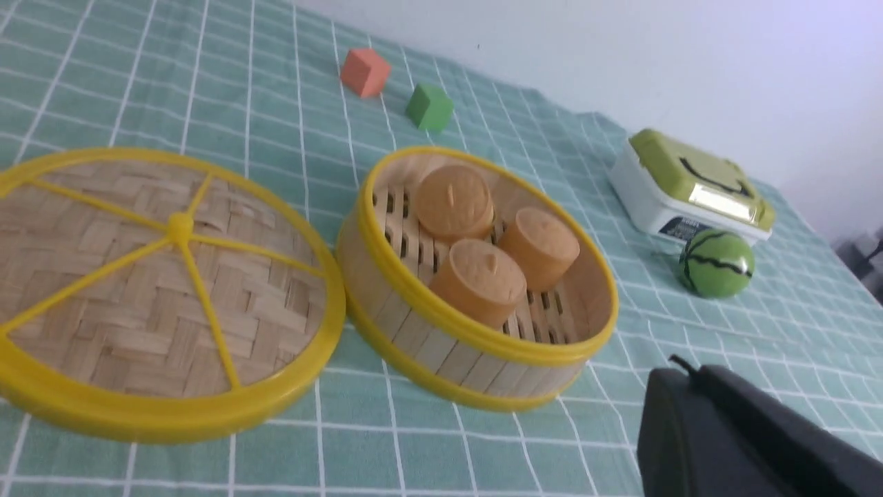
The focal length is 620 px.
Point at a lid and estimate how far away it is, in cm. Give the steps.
Pixel: (697, 177)
Opposite edges: (636, 152), (773, 208)
Span in the image = √((773 - 636)² + (208 - 152)²) = 148 px
Real span ≈ 18.4 cm
Distance = focal length × real span / span in the image = 620 × 18.4 / 148 = 77.1 cm
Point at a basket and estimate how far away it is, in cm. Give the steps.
Pixel: (501, 370)
Opposite edges: (359, 193), (581, 370)
Span in the image = √((581 - 359)² + (370 - 193)²) = 284 px
Real span ≈ 19.8 cm
Distance = focal length × real span / span in the image = 620 × 19.8 / 284 = 43.2 cm
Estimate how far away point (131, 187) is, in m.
0.392
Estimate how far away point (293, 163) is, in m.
0.536
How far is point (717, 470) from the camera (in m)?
0.085
